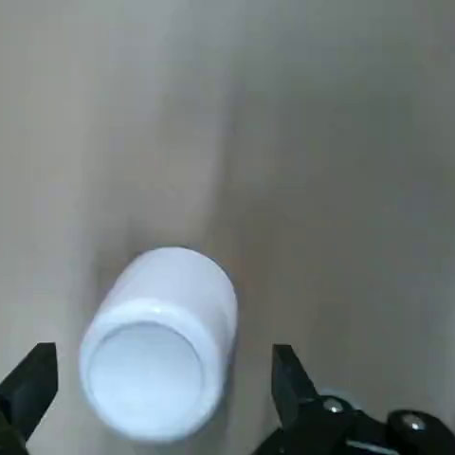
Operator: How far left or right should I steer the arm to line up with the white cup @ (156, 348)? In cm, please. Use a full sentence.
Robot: Measured sideways from the fingers, the position of the white cup @ (156, 348) is 0.2 centimeters to the left.
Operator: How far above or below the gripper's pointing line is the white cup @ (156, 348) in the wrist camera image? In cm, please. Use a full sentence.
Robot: Viewed through the wrist-mounted camera, the white cup @ (156, 348) is displaced vertically from the gripper's boresight by 1.1 centimeters up.
